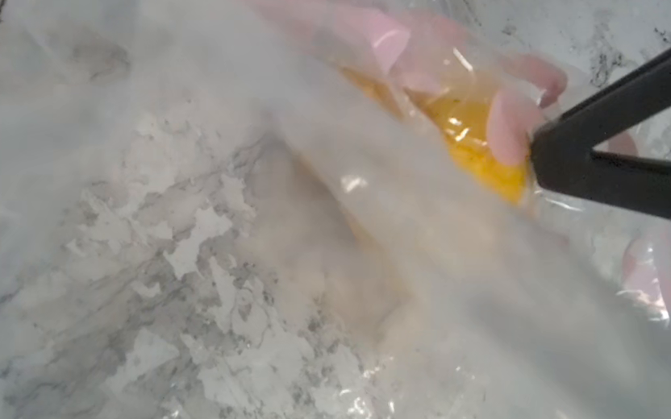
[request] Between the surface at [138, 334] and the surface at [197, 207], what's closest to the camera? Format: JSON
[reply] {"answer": "surface at [138, 334]"}
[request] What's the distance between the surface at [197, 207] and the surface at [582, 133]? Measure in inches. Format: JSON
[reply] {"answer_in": 4.4}
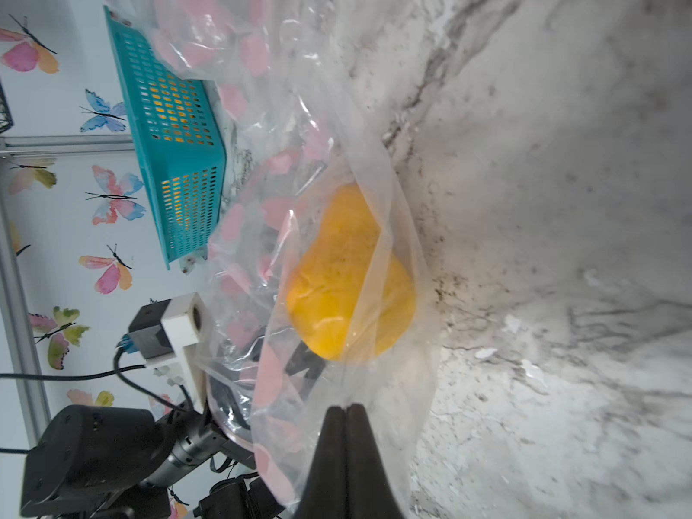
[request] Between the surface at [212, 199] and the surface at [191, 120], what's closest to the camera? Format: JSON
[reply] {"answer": "surface at [191, 120]"}
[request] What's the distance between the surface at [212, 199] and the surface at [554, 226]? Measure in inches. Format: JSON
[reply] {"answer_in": 19.6}
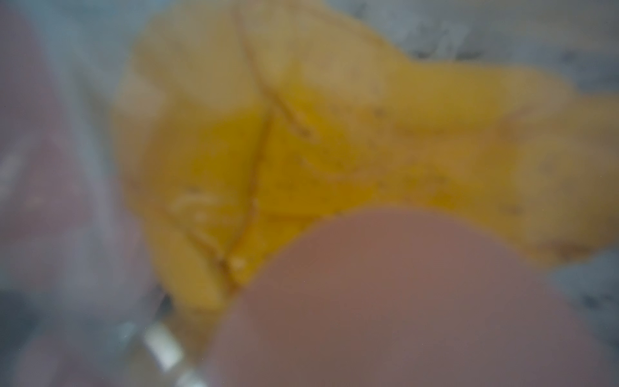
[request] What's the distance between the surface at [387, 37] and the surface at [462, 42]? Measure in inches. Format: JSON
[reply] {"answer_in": 0.9}
